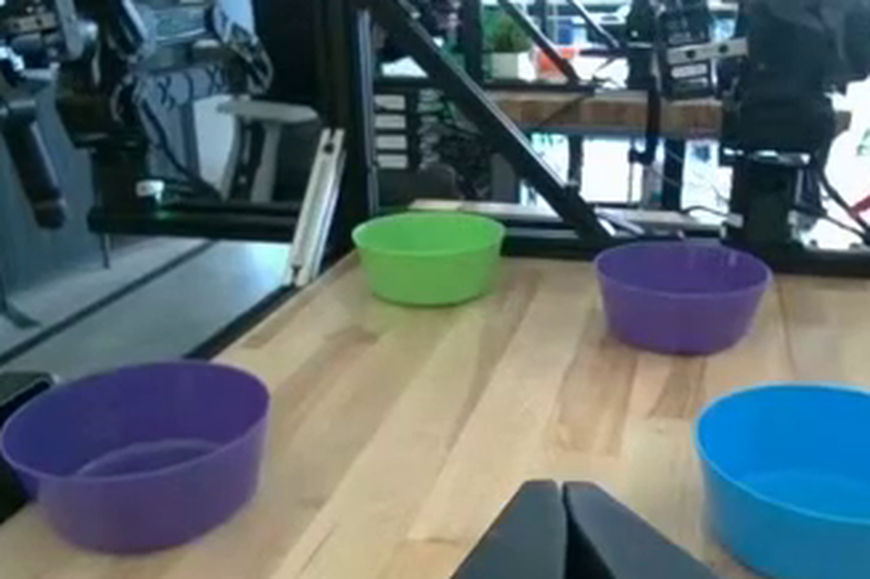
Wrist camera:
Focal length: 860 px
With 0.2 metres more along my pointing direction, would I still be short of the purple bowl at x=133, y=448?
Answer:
Yes
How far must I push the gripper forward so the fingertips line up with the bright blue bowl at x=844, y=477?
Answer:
About 0.279 metres
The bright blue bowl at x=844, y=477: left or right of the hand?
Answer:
Right
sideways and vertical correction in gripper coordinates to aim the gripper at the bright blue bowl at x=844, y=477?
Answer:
Right by 0.159 metres, down by 0.135 metres
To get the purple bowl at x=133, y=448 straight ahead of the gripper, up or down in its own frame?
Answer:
Down
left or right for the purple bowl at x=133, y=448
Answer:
Left
